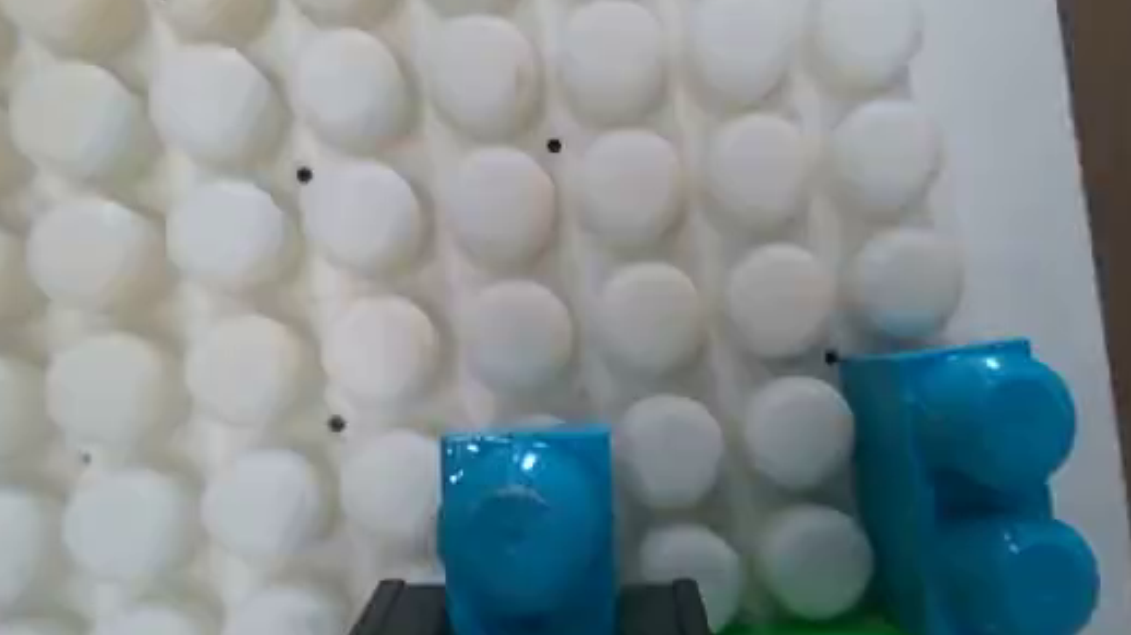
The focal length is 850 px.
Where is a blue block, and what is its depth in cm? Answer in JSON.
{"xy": [966, 430], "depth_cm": 16.6}
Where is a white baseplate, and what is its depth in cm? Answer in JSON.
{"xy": [398, 132], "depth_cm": 19.9}
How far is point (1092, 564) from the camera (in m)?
0.162
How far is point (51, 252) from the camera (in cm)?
19.1
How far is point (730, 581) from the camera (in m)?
0.197
